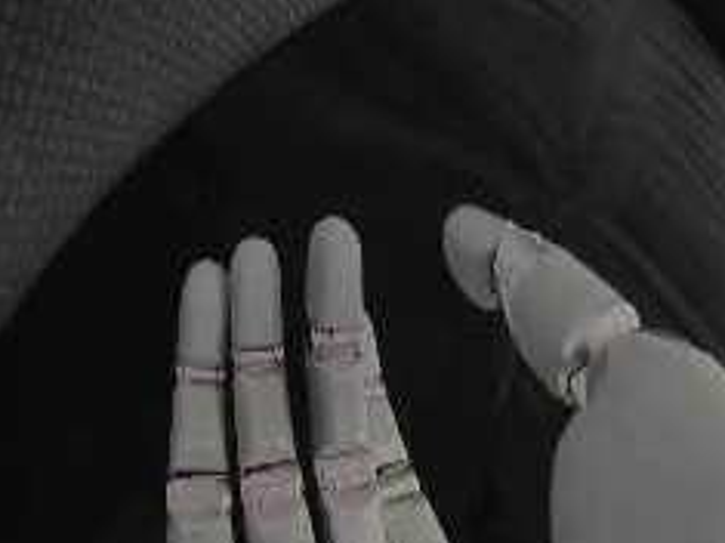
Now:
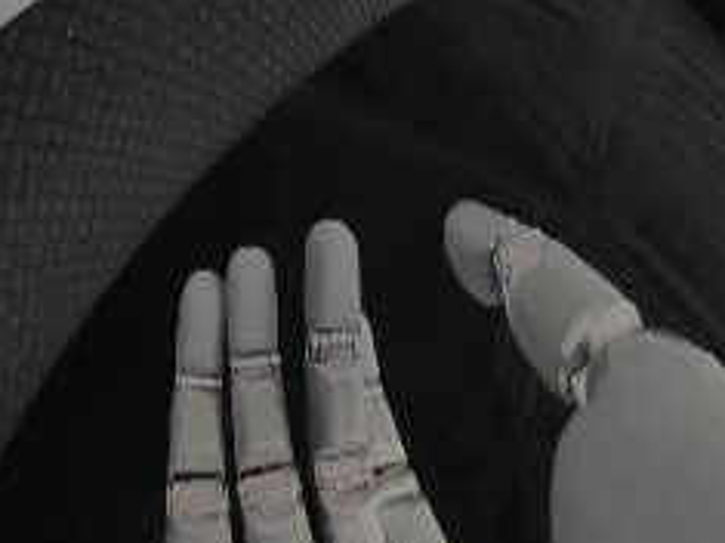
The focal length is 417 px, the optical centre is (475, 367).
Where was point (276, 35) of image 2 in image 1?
[237, 1]
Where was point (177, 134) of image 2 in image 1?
[131, 97]
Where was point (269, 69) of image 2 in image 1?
[231, 36]
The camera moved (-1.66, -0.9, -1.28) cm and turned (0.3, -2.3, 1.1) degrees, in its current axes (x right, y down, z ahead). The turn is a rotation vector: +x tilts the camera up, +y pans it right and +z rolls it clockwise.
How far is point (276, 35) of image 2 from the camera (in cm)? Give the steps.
In image 1: (237, 1)
Lens distortion: too large to triangulate
Depth ~ 21.7 cm
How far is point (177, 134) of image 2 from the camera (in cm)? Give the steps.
In image 1: (131, 97)
Lens distortion: too large to triangulate
Depth ~ 18.3 cm
